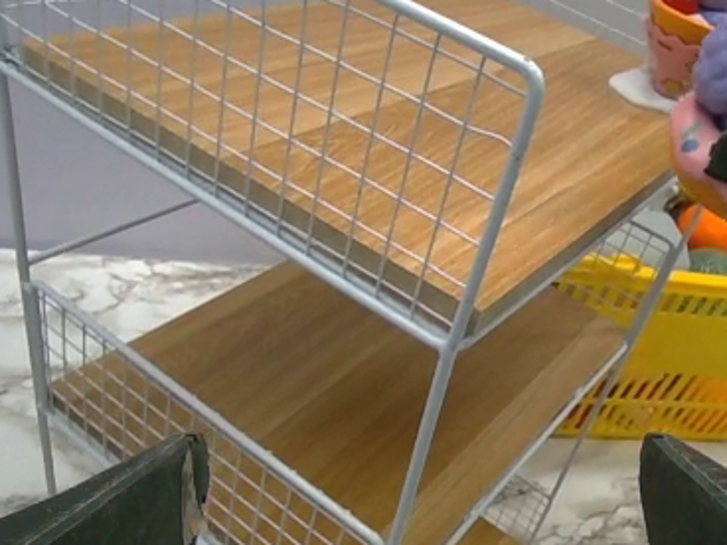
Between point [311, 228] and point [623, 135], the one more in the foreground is point [311, 228].
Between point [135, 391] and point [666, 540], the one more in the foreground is point [666, 540].
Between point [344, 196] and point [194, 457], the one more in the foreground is point [194, 457].
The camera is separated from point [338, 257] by 22.4 centimetres.
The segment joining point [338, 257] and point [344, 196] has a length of 2.3 centimetres.
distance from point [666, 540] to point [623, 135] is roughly 24.0 centimetres
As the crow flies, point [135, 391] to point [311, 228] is 19.4 centimetres.
